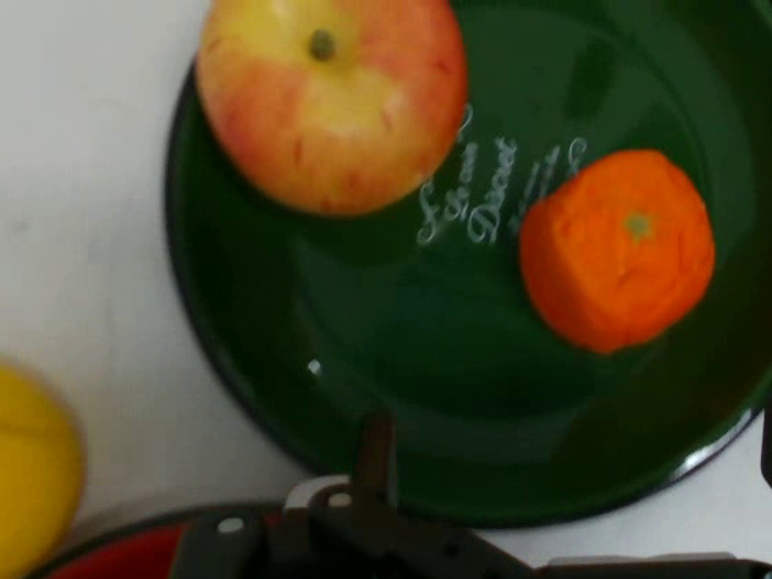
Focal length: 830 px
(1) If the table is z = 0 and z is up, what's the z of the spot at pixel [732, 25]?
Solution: 0.020 meters
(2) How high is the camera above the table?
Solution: 0.296 meters
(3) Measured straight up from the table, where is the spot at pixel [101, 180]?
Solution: 0.000 meters
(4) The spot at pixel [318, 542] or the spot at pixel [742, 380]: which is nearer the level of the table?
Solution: the spot at pixel [742, 380]
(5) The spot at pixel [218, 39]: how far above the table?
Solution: 0.069 meters
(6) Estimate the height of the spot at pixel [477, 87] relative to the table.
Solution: 0.000 meters
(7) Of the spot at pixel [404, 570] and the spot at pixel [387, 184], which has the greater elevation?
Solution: the spot at pixel [404, 570]
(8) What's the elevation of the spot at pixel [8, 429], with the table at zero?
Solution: 0.047 meters
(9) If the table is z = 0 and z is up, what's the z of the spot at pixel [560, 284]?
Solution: 0.039 meters
